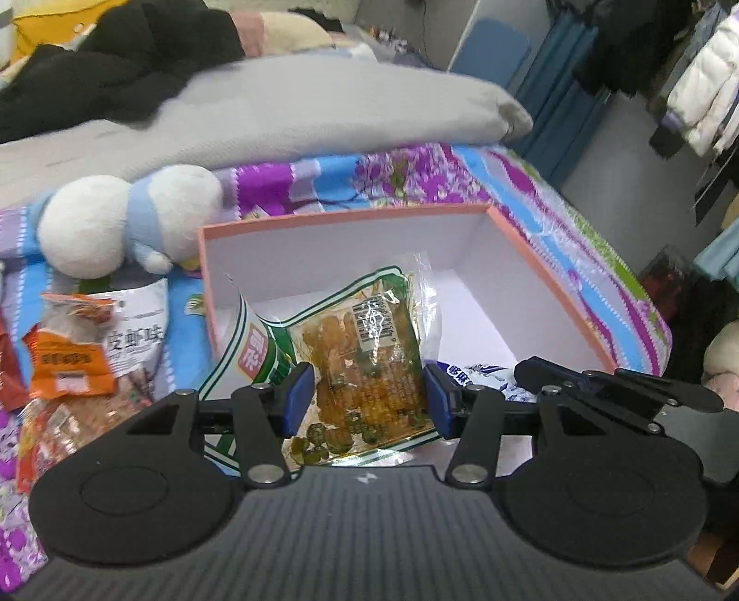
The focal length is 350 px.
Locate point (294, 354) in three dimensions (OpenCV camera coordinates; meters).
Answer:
(-0.034, 0.029, 0.152)

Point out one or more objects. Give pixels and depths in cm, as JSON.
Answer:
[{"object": "pink box", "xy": [545, 277], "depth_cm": 34.8}, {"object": "green-edged snack packet", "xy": [360, 364], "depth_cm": 14.2}]

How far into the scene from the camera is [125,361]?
254 mm

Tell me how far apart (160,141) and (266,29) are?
0.64m

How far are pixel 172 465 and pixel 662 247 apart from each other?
7.754 feet

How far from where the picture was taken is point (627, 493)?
0.04 metres

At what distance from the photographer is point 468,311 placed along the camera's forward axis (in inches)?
17.23

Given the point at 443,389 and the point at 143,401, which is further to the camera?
the point at 143,401

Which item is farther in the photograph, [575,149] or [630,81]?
[575,149]

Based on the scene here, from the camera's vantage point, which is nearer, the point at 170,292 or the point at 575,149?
the point at 170,292

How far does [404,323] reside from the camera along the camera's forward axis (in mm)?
148

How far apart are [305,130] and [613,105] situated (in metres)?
2.12

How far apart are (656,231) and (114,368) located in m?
2.41

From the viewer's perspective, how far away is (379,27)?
5.134ft

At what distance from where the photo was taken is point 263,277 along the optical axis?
0.33m

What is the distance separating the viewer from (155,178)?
0.969 feet

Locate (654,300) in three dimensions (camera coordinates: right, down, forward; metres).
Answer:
(1.378, 0.050, 1.252)

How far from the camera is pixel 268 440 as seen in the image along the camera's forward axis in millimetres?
72
